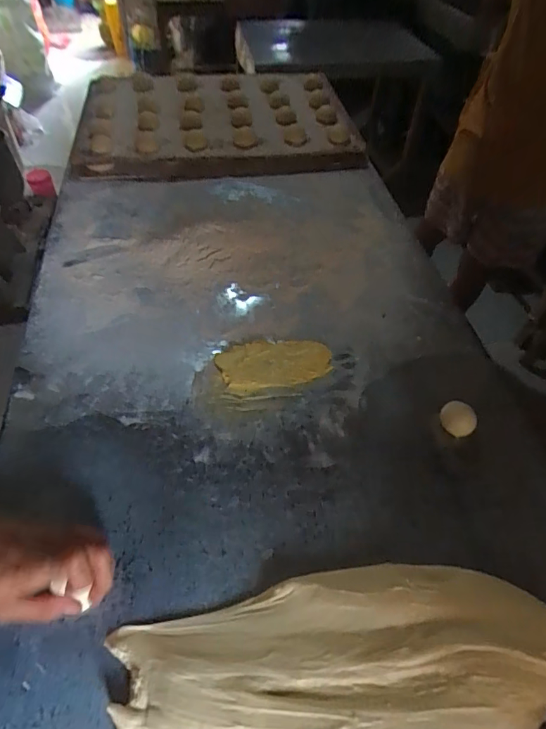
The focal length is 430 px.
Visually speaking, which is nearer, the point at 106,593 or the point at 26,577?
the point at 26,577

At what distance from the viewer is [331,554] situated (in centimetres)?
43.5

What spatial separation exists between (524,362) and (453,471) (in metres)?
1.681

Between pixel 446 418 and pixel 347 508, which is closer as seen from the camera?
pixel 347 508

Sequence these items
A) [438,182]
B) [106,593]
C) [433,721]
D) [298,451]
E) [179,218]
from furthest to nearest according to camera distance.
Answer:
1. [438,182]
2. [179,218]
3. [298,451]
4. [106,593]
5. [433,721]

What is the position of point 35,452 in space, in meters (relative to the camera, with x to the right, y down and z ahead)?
(-0.263, 0.097, 0.480)

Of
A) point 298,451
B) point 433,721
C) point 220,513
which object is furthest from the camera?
point 298,451

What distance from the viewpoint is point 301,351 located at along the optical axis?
594 mm

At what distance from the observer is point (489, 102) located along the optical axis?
105.0 cm

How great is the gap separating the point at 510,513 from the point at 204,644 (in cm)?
34.1

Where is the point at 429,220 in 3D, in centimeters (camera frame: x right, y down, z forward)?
(55.8, -51.3, 154.4)

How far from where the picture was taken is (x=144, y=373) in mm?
560

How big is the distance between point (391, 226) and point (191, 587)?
0.669 m

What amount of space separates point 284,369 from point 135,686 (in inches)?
14.15

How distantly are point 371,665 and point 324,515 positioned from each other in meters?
0.137

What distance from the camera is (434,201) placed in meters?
1.456

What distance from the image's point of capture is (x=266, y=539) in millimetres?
441

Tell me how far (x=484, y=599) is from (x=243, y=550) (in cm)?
22.7

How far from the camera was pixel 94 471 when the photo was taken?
46.5 centimetres

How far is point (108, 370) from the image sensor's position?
0.562 m

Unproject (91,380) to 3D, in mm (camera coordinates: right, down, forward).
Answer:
(-229, 20, 548)

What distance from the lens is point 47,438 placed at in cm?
48.6

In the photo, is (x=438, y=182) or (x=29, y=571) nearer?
(x=29, y=571)
